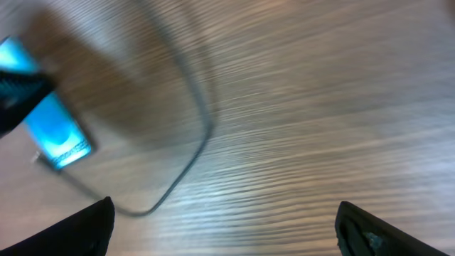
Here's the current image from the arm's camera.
Check the distance from my fingertips to the phone.
26.8 cm

